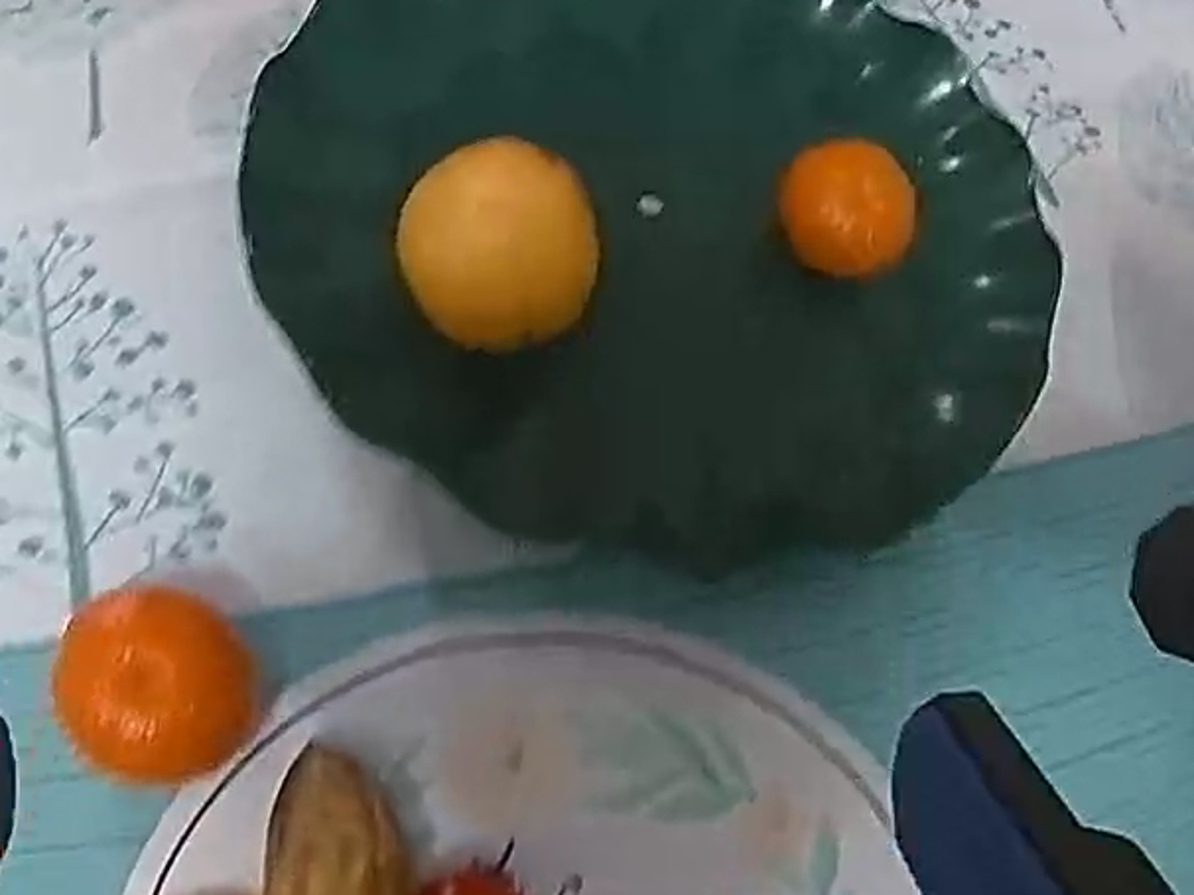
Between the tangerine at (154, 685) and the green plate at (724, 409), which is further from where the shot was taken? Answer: green plate
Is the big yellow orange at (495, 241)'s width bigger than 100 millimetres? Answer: No.
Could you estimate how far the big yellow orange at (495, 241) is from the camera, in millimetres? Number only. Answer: 297
